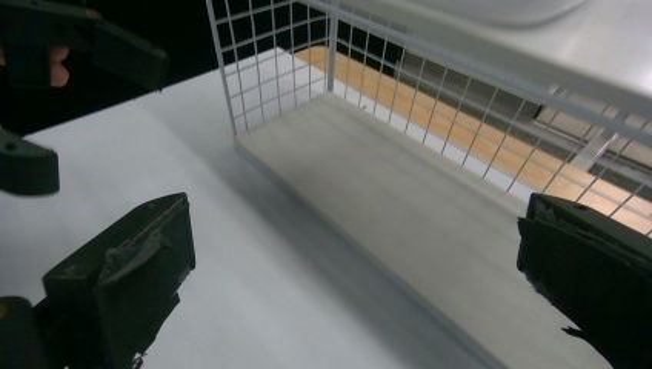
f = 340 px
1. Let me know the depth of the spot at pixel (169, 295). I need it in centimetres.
About 7 cm.
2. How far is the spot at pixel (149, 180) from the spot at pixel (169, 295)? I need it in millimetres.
About 315 mm.
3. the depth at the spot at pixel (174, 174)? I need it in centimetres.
About 36 cm.
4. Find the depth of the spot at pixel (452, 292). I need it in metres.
About 0.26 m.
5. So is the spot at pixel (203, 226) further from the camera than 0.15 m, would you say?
Yes.
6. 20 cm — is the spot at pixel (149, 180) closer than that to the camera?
No.
